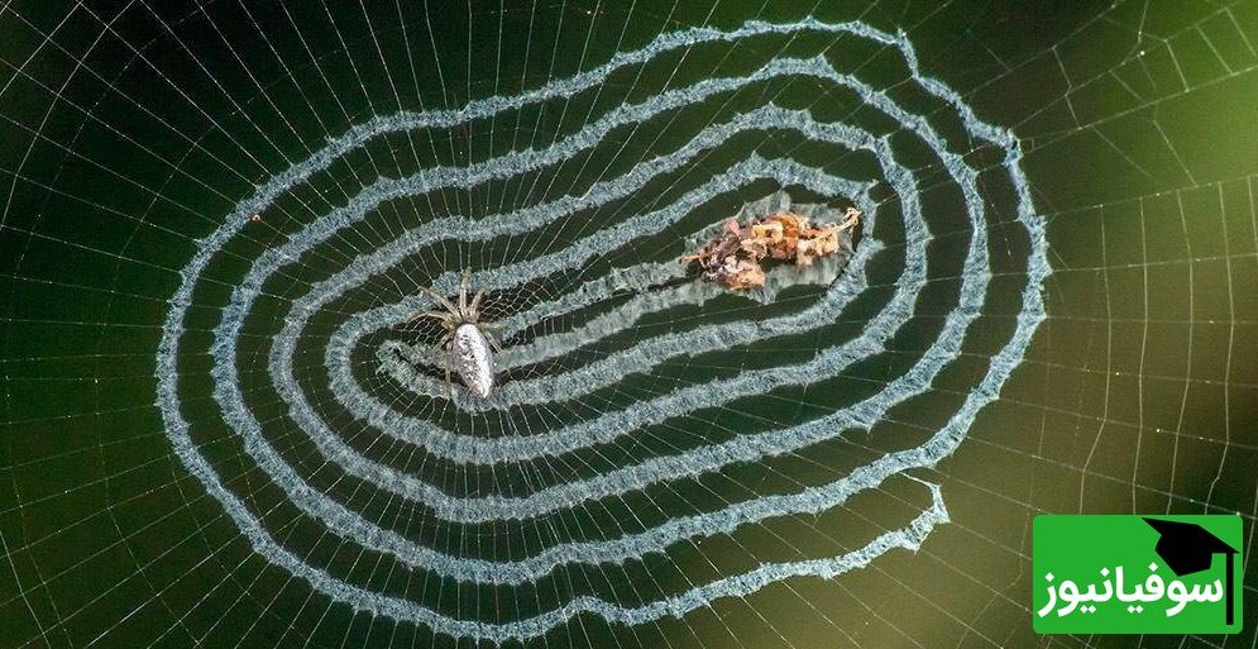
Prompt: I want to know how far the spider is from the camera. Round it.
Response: 0.08 meters

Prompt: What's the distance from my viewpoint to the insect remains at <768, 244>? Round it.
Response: 0.08 meters

